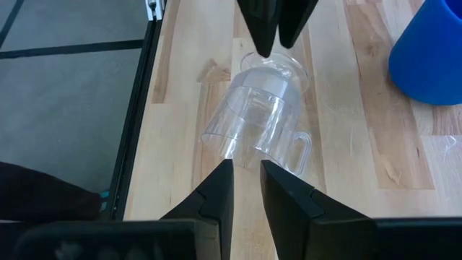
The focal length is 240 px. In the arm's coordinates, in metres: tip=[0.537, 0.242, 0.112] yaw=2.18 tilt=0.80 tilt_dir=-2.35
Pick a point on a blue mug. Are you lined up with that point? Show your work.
Blue mug: pixel (426, 56)
Going straight down, the gripper lands at: (265, 201)
Gap right in the picture ≈ 0.132 m
Gap up in the picture ≈ 0.099 m
Picture right, in the arm's axes = (cos(yaw), sin(yaw)) = (cos(2.18), sin(2.18)) = (-0.572, 0.820)
Picture up, in the arm's axes = (-sin(yaw), cos(yaw)) = (-0.820, -0.572)
Move = gap right × picture right + gap up × picture up = 0.132 × (-0.572, 0.820) + 0.099 × (-0.820, -0.572) = (-0.157, 0.052) m
Target = tip + move = (0.537, 0.242) + (-0.157, 0.052) = (0.380, 0.294) m
Length of the move = √((-0.157)² + 0.052²) = 0.165 m
Lined up (within 0.02 m)? 0.165 ≥ 0.02, so no
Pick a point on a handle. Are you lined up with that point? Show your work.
Handle: pixel (300, 136)
Going straight down, the gripper lands at: (265, 201)
Gap right in the picture ≈ 0.037 m
Gap up in the picture ≈ 0.060 m
Picture right, in the arm's axes = (cos(yaw), sin(yaw)) = (cos(2.18), sin(2.18)) = (-0.572, 0.820)
Picture up, in the arm's axes = (-sin(yaw), cos(yaw)) = (-0.820, -0.572)
Move = gap right × picture right + gap up × picture up = 0.037 × (-0.572, 0.820) + 0.060 × (-0.820, -0.572) = (-0.070, -0.004) m
Target = tip + move = (0.537, 0.242) + (-0.070, -0.004) = (0.467, 0.238) m
Length of the move = √((-0.070)² + (-0.004)²) = 0.070 m
Lined up (within 0.02 m)? 0.070 ≥ 0.02, so no
